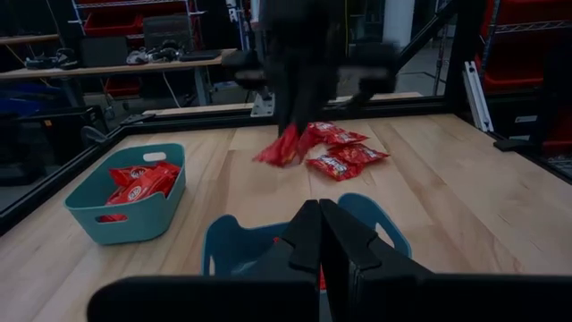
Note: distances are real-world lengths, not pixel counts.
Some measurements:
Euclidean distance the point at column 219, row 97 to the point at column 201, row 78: 0.84 m.
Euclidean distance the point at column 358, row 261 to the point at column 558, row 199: 0.43 m.
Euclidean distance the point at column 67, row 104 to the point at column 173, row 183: 3.15 m.
